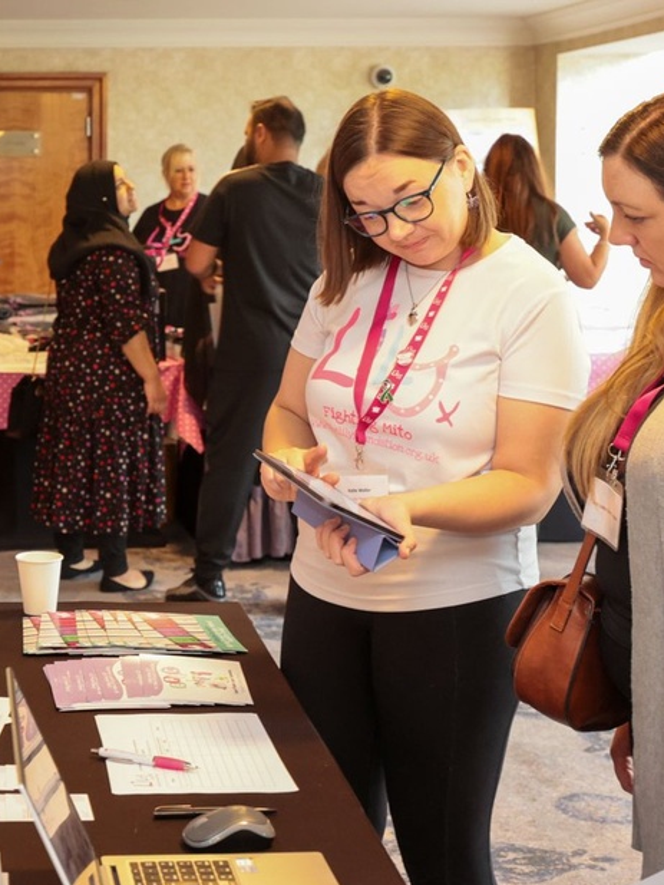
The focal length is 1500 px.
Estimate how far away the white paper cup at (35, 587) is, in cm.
227.7
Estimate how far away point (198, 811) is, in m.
1.549
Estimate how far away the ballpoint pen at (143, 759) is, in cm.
169.9
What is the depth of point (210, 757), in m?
1.742
